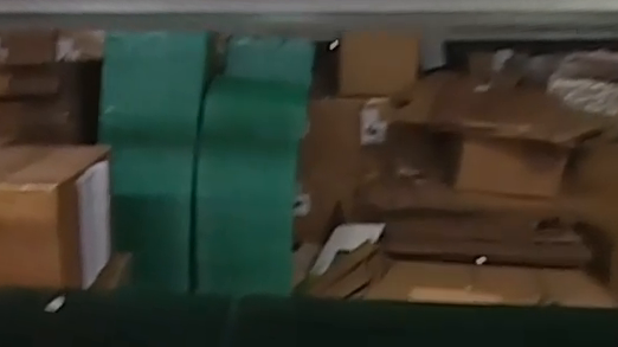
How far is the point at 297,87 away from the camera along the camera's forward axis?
8.595ft

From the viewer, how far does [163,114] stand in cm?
252.8

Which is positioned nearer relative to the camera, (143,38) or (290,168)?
(143,38)

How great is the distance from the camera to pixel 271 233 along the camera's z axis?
2.74 metres

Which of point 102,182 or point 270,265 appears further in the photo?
point 270,265

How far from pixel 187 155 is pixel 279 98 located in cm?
42.6

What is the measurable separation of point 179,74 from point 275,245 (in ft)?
2.63

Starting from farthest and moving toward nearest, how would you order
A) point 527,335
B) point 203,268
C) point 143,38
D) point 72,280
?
point 203,268
point 143,38
point 527,335
point 72,280

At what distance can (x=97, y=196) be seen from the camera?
1.78 metres

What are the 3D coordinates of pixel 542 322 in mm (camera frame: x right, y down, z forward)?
(566, 365, 1752)

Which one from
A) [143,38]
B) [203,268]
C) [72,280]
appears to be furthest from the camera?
[203,268]

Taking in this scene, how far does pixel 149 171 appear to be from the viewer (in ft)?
8.54

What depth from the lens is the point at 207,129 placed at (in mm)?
2585

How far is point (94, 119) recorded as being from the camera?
2693mm

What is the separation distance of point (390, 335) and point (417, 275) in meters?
0.98

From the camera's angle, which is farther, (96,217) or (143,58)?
(143,58)

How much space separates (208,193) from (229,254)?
0.26 metres

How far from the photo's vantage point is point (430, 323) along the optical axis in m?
1.74

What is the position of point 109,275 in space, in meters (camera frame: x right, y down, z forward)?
(-0.581, 0.295, 1.898)

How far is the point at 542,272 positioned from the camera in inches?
105.94

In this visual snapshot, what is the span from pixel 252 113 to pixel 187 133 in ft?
0.88

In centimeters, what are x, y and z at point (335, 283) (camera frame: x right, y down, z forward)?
(9.2, 42.5, 265.0)

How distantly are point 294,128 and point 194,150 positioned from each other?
40.5 cm
